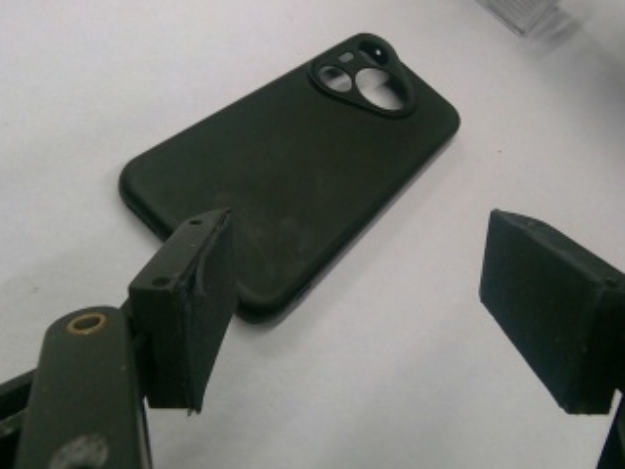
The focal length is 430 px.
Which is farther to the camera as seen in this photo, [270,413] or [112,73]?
[112,73]

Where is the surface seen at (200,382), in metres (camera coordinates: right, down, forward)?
(-0.021, 0.028, 0.079)

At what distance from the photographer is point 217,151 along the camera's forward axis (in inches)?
6.57

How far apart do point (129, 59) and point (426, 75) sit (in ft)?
0.54

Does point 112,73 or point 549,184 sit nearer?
point 112,73

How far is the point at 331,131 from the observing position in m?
0.19

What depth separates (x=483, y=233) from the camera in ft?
0.68

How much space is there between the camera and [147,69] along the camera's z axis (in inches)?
7.37

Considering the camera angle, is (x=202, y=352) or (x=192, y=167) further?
(x=192, y=167)

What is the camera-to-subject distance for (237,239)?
151 millimetres

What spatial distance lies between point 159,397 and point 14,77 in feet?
0.51

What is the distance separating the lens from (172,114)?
180 mm

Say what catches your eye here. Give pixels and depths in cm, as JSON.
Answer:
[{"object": "phone", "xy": [293, 167], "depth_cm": 17.4}]

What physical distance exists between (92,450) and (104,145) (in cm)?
14.2

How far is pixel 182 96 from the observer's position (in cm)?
18.6

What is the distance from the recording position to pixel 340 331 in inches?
6.25

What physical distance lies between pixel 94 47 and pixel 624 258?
289mm

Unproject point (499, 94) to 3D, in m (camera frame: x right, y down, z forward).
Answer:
(0.119, -0.089, 0.268)
